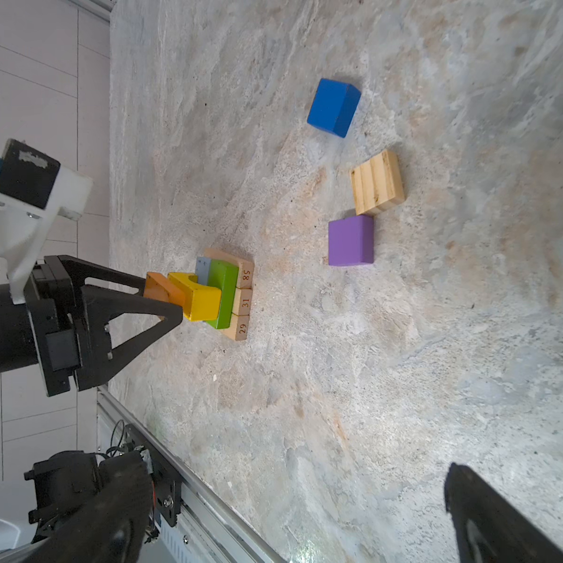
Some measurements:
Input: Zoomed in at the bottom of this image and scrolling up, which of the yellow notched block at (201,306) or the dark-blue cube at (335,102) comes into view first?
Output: the yellow notched block
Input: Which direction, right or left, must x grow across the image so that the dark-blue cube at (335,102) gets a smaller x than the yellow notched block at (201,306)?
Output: left
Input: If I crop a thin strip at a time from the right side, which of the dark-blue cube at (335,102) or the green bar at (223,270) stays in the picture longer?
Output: the green bar
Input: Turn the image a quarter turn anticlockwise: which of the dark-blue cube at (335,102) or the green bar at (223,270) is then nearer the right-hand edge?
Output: the green bar
